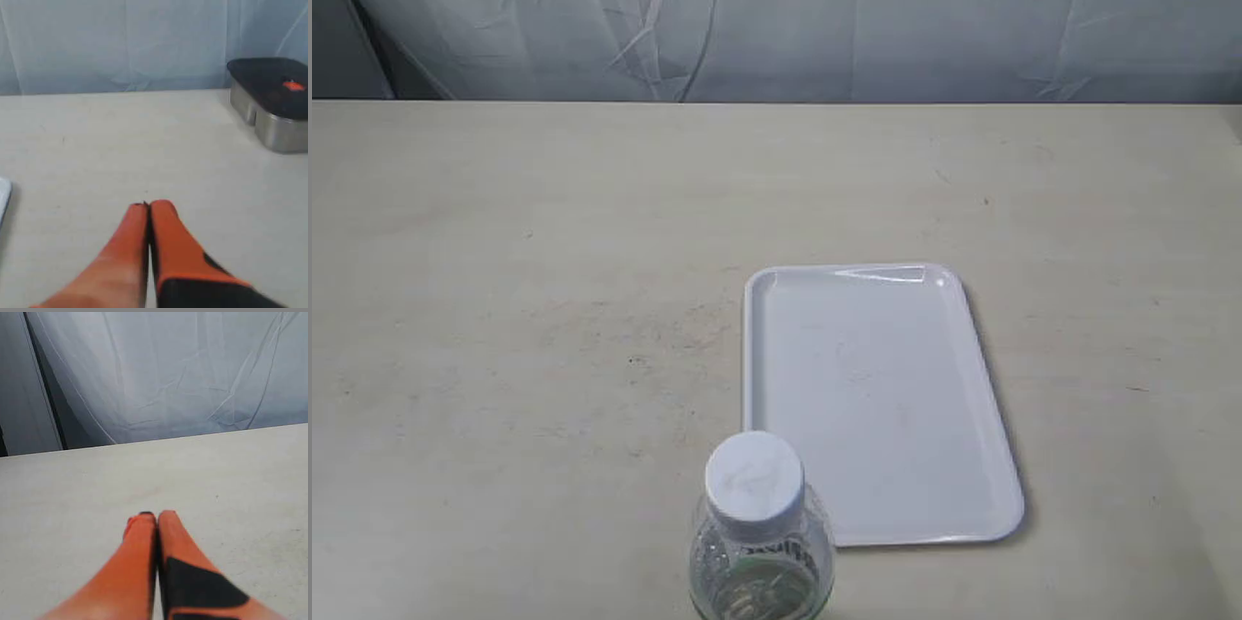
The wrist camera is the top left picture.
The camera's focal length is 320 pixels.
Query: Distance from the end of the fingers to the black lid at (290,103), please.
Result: 42.9 centimeters
